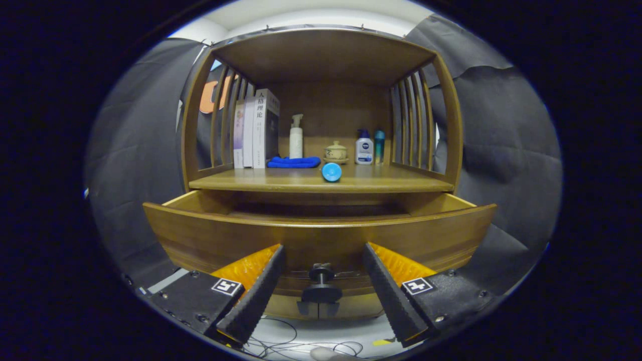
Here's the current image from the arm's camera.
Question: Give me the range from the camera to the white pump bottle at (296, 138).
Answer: 0.51 m

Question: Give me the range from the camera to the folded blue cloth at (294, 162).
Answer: 0.44 m

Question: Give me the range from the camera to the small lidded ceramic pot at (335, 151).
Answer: 0.49 m

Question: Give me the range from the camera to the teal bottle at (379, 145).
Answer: 0.55 m

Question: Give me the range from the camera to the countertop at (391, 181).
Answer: 0.28 m

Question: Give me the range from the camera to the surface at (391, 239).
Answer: 0.14 m

